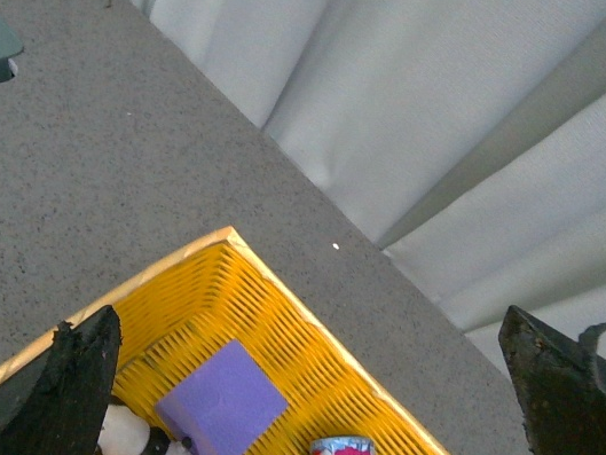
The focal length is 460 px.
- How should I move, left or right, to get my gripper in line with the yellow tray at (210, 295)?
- Left.
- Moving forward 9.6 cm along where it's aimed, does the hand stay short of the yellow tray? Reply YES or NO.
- YES.
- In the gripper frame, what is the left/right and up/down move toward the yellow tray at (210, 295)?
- 5.5 cm left, 16.3 cm down.
